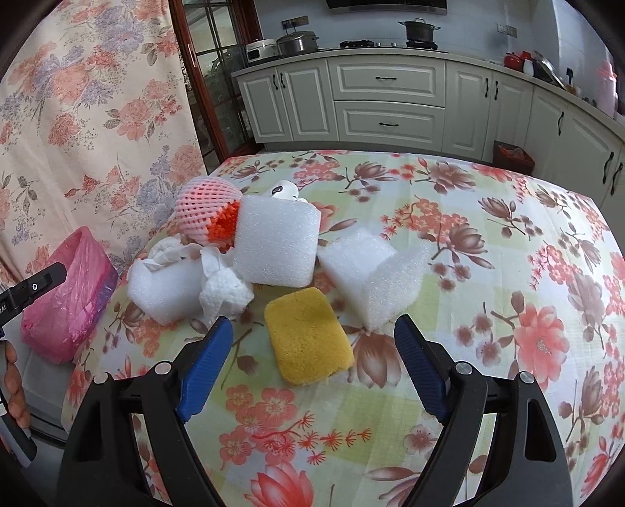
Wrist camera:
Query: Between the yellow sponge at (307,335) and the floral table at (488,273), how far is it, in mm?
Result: Approx. 181 millimetres
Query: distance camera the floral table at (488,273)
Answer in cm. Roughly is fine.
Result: Approx. 19 centimetres
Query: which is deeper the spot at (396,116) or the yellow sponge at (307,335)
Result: The spot at (396,116)
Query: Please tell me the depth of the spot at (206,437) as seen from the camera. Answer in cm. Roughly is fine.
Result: Approx. 14 centimetres
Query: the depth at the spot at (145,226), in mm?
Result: Approx. 511 millimetres
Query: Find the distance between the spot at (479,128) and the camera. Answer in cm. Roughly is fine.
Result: Approx. 107 centimetres
